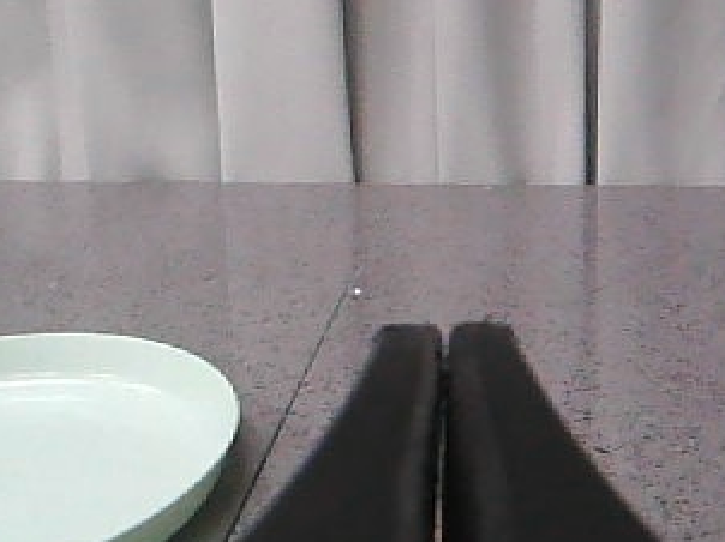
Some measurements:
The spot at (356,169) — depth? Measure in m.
0.803 metres
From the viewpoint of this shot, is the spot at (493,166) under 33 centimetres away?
No
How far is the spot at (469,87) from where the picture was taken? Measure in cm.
76.8 centimetres
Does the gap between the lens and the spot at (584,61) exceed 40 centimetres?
Yes
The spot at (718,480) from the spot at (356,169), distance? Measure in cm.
42.6 centimetres
